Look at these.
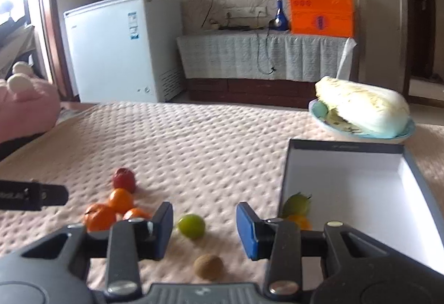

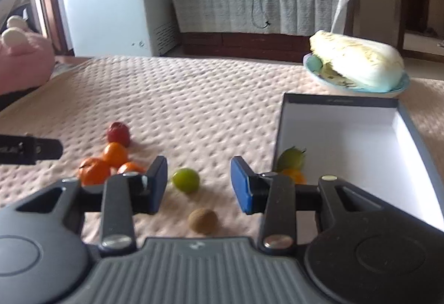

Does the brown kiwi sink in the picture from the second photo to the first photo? yes
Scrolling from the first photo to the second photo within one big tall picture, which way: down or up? down
